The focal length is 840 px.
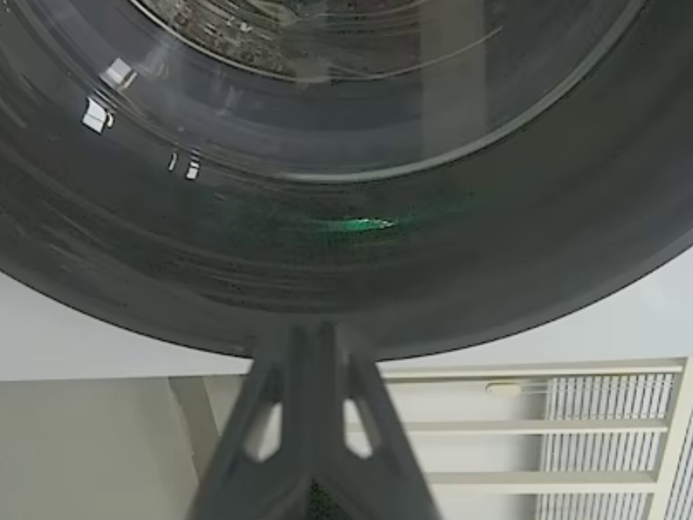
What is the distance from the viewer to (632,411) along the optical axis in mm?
1892

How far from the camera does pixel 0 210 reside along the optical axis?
1.344 feet

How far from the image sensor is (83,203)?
415 mm

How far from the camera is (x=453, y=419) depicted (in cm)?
198.8

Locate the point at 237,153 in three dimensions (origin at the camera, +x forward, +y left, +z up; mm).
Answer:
(445, 57, 55)

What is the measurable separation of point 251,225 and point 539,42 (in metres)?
0.17

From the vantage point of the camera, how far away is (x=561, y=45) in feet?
1.31

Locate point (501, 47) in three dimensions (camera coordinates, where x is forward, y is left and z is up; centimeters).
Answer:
(41.8, -7.7, 10.4)

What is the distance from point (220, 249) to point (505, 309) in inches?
5.92

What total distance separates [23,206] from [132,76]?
8.7cm

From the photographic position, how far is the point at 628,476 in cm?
197.0

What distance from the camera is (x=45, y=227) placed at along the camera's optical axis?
417 millimetres

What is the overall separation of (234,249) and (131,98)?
94 mm

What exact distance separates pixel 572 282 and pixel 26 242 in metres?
0.28

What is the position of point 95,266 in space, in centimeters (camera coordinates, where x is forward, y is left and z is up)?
(43.0, 13.0, -0.5)

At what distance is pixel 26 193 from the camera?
0.41m

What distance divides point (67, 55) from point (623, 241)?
0.954 ft

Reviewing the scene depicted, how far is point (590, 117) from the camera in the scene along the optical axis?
39.7 cm
